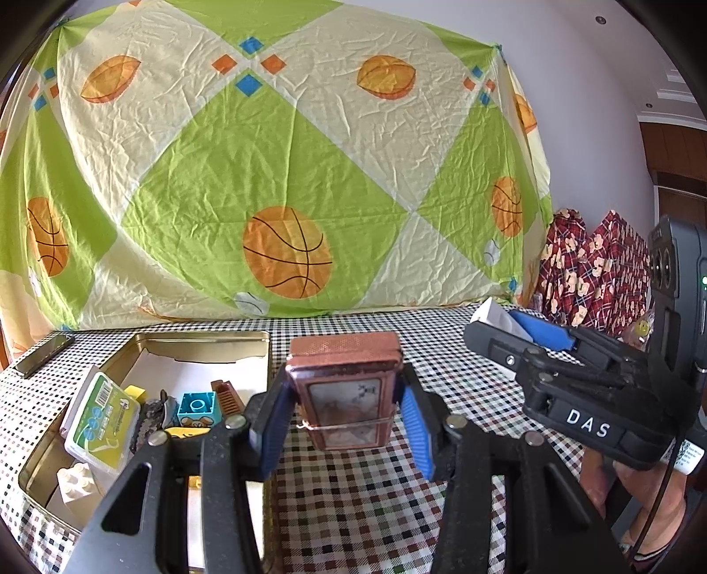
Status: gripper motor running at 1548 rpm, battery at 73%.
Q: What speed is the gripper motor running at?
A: 1548 rpm
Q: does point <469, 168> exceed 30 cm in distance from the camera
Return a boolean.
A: True
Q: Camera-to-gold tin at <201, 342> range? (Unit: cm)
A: 31.5
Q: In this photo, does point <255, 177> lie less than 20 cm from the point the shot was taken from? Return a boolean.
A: False
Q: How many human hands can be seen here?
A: Just one
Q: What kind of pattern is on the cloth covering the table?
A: The tablecloth has a small black and white check pattern.
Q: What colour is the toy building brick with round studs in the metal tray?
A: The studded brick is a turquoise blue.
